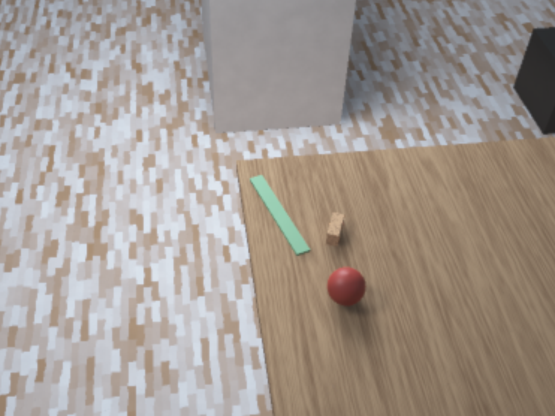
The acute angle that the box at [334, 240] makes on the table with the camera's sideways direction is 76 deg.
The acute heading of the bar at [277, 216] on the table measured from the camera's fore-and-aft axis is 26 deg.
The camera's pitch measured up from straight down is 46 deg.
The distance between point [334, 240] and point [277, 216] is 13 cm.
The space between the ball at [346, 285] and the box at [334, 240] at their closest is 9 cm.
